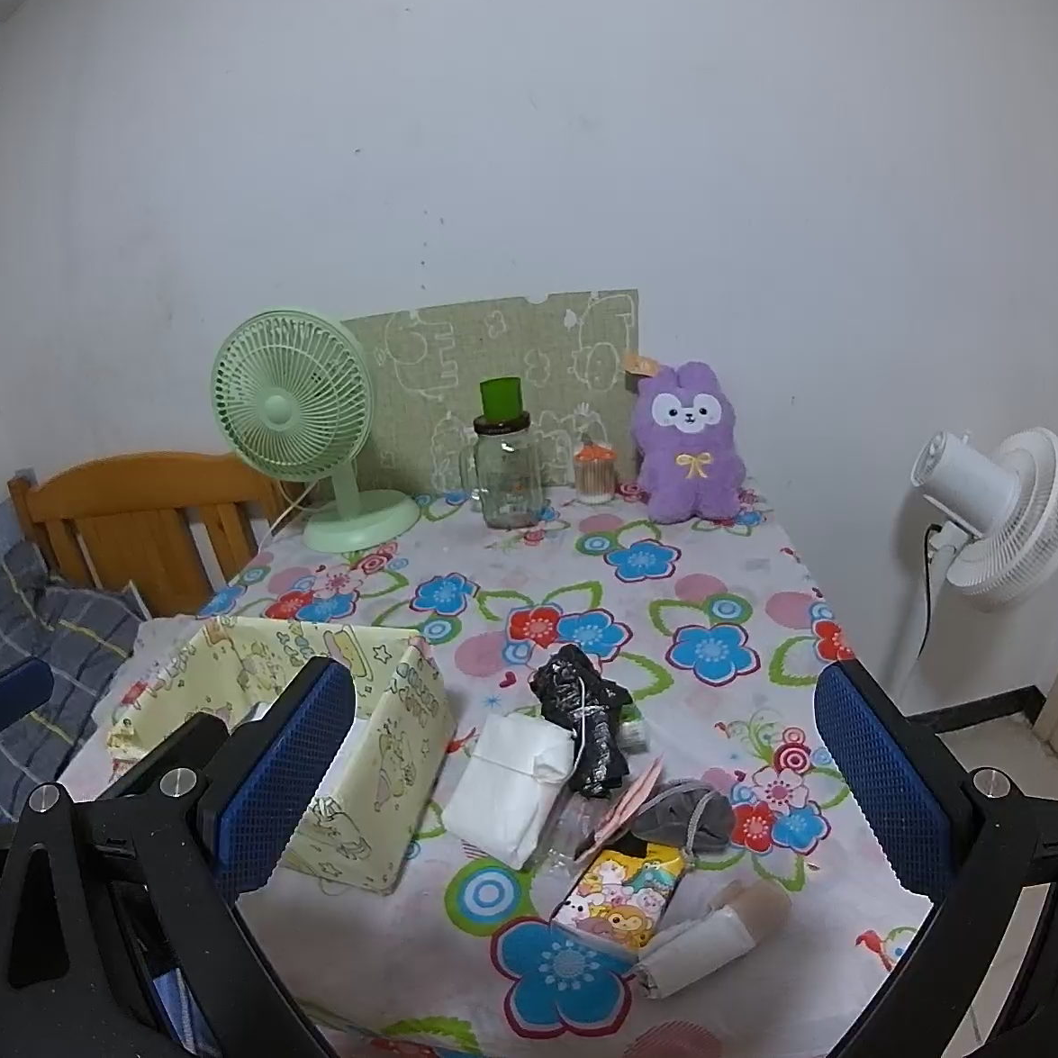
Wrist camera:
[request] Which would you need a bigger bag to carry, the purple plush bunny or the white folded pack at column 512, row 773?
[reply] the purple plush bunny
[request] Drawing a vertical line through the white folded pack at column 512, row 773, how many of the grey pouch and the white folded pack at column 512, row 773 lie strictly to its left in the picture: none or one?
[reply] none
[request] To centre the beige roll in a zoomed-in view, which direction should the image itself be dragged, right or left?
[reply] left
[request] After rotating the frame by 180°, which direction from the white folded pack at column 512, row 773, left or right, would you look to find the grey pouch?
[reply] left
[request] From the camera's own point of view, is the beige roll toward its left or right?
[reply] right
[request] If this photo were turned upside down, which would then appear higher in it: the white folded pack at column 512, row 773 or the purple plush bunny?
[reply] the white folded pack
